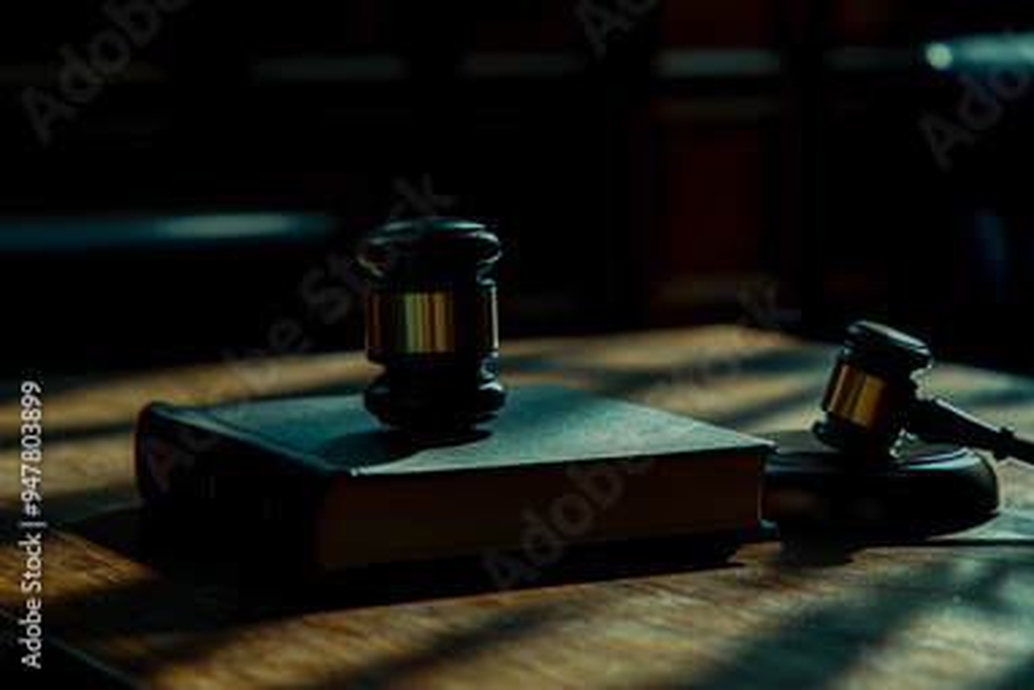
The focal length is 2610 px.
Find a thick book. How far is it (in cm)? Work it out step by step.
Position in the image: (450, 483)
Opposite edges: (136, 472), (759, 483)
Apparent span = sqrt((759 - 136)**2 + (483 - 472)**2) = 623 px
Physical span ~ 26.6 cm
Depth = focal length * physical span / apparent span = 2610 * 26.6 / 623 = 111.4 cm
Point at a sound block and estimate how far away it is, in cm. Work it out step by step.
Position in the image: (878, 491)
Opposite edges: (764, 485), (1000, 496)
Apparent span = sqrt((1000 - 764)**2 + (496 - 485)**2) = 236 px
Physical span ~ 10.8 cm
Depth = focal length * physical span / apparent span = 2610 * 10.8 / 236 = 119.4 cm
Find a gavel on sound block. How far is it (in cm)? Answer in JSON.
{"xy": [900, 409], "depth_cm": 118.9}
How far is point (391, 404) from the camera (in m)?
1.16
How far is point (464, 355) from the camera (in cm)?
115.9
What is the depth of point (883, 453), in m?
1.21
